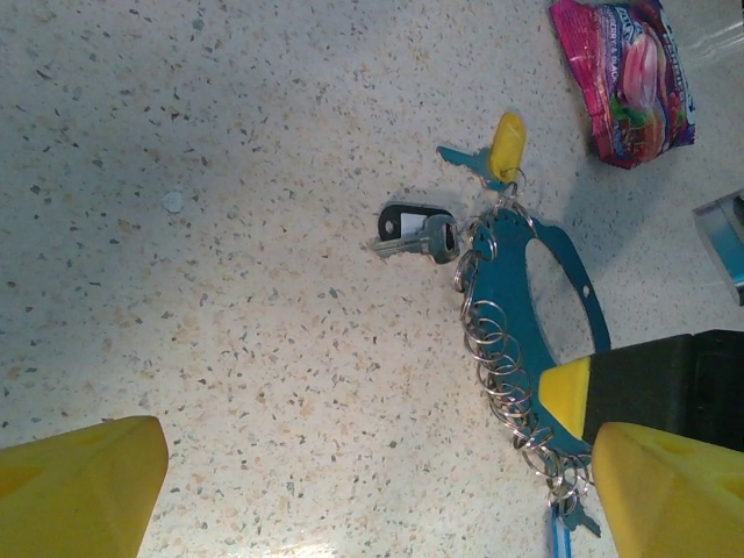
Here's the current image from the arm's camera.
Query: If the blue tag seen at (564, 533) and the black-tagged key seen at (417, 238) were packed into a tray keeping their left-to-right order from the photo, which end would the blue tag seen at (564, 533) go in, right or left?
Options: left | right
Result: right
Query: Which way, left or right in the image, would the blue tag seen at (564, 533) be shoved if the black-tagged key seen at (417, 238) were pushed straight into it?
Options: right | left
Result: right
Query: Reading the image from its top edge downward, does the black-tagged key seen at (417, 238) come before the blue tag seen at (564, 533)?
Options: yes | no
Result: yes
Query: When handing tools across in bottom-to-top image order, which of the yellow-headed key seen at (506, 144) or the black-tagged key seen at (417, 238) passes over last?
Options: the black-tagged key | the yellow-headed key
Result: the yellow-headed key
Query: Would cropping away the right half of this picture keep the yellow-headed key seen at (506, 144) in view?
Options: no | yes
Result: no
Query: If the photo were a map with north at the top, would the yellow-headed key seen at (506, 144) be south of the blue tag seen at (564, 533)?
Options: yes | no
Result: no
